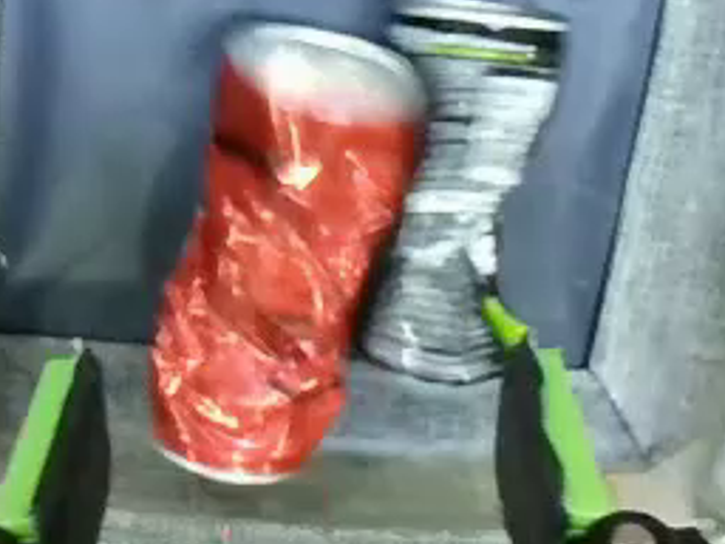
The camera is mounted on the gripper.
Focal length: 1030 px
(1) is the red can at <276, 250> less than 80 mm across
Solution: Yes
(2) To reach the black-and-silver can at <457, 185>, which way would the red can at <276, 250> need to slide across the image, right or left?
Solution: right
